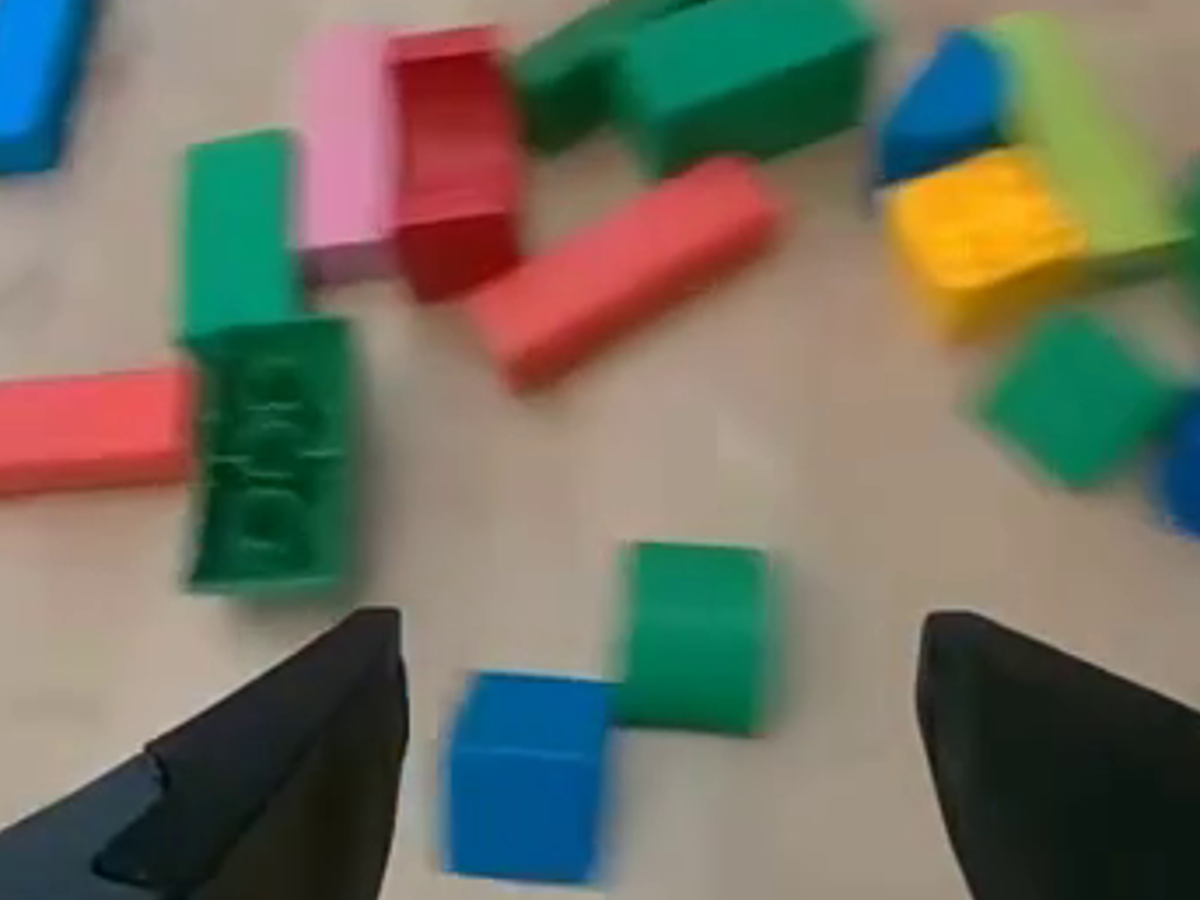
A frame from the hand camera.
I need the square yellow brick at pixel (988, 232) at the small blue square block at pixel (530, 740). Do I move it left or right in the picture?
Left.
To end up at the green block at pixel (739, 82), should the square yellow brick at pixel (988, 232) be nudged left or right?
Left.
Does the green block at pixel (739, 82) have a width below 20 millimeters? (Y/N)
N.
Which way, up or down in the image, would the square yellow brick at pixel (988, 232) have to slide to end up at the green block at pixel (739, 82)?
Up.
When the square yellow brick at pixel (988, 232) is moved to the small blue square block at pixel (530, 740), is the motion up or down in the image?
Down.
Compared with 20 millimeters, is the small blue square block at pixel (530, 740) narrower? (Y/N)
N.
